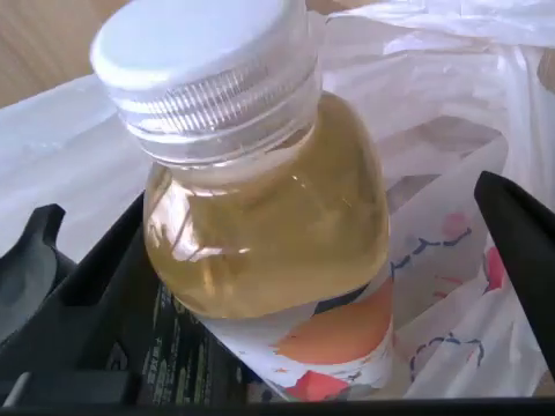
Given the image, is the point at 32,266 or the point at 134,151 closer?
the point at 32,266

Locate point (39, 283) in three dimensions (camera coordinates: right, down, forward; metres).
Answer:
(-0.069, 0.022, 0.112)

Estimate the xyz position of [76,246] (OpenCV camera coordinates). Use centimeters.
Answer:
(-11.1, 2.1, 21.5)

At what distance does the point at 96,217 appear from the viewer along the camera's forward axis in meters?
0.207

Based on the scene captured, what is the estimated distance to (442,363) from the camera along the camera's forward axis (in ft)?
0.514

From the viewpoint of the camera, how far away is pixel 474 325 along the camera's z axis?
159 mm

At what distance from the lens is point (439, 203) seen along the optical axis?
0.723ft

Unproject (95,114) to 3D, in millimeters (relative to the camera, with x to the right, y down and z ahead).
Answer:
(-83, -43, 177)

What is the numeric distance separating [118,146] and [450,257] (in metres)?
0.185

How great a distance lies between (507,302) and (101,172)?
7.69 inches

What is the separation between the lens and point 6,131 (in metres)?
0.169

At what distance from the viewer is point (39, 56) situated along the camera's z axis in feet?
1.528

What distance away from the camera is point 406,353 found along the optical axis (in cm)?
17.5

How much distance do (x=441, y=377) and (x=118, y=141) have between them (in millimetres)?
180

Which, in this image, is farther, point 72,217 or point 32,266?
point 72,217

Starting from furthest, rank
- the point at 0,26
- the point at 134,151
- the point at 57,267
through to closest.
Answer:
the point at 0,26 > the point at 134,151 > the point at 57,267

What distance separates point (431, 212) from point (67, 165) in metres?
0.196

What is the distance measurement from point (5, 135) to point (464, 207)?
0.235 metres

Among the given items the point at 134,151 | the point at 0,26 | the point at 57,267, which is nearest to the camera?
the point at 57,267

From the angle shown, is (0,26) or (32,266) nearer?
(32,266)

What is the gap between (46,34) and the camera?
0.456 m

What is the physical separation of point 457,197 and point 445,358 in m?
0.100

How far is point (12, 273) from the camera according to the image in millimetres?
116
